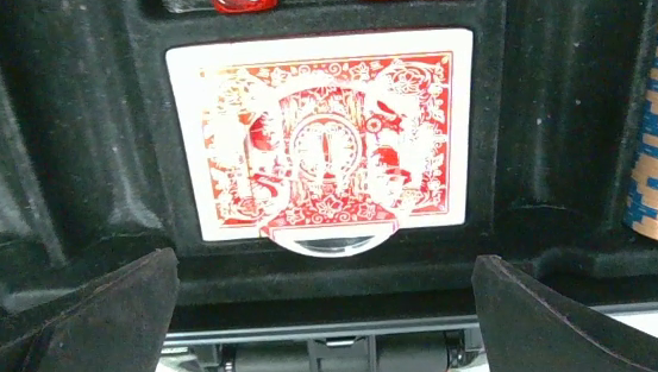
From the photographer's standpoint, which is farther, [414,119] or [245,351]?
[245,351]

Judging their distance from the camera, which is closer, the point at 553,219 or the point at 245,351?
the point at 553,219

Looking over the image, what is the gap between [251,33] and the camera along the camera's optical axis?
6.14 inches

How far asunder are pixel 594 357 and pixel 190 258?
0.446 ft

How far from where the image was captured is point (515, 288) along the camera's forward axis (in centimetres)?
11.2

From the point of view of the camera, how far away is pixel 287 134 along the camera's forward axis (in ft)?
0.535

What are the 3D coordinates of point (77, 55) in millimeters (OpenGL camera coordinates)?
(-82, 43, -171)

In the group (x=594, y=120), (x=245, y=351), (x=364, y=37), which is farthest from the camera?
(x=245, y=351)

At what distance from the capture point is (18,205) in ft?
0.628

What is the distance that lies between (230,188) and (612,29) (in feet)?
0.431

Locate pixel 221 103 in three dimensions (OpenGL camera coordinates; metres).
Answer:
(-0.033, 0.025, -0.160)

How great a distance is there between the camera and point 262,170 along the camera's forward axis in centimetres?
16.8

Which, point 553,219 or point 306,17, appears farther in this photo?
point 553,219

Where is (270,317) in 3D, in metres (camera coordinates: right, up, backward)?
(-0.019, -0.043, -0.168)

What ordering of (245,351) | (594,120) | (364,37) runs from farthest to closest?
(245,351)
(594,120)
(364,37)

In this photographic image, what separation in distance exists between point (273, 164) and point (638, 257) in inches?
4.85

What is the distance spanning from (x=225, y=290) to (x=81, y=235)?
0.061 m

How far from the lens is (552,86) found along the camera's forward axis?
6.88 inches

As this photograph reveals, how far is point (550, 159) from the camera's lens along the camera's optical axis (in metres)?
0.186

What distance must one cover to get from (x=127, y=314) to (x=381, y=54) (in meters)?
0.099

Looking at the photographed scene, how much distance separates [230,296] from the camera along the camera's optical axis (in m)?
0.171

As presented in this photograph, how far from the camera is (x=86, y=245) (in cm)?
19.0

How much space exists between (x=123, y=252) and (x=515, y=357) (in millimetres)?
138
